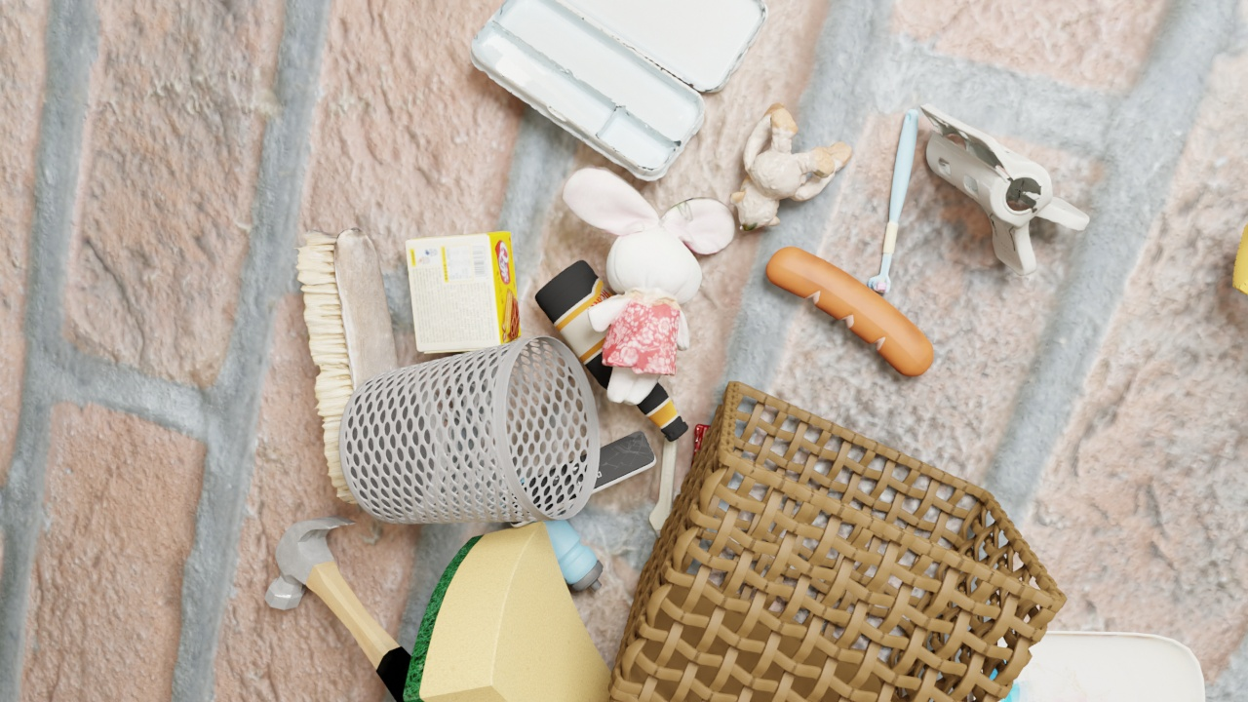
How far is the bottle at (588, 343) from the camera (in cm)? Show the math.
Endpoints: (558, 275), (675, 441)
Actual size ≈ 18.5 cm
Size in the image = sqrt((675 - 558)^2 + (441 - 275)^2) = 203 px
Focal length ≈ 890 px
Distance from the camera = focal length * actual size / size in the image = 890 * 18.5 / 203 = 81.1 cm
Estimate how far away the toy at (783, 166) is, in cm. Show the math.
Endpoints: (797, 126), (738, 224)
Actual size ≈ 9.7 cm
Size in the image = sqrt((797 - 738)^2 + (224 - 126)^2) = 114 px
Distance from the camera = focal length * actual size / size in the image = 890 * 9.7 / 114 = 75.7 cm
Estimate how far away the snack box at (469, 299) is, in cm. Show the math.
Endpoints: (458, 235), (468, 351)
Actual size ≈ 10.8 cm
Size in the image = sqrt((468 - 458)^2 + (351 - 235)^2) = 116 px
Distance from the camera = focal length * actual size / size in the image = 890 * 10.8 / 116 = 82.9 cm
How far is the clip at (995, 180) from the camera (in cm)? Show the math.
Endpoints: (921, 105), (1085, 227)
Actual size ≈ 16.0 cm
Size in the image = sqrt((1085 - 921)^2 + (227 - 105)^2) = 204 px
Distance from the camera = focal length * actual size / size in the image = 890 * 16.0 / 204 = 69.8 cm
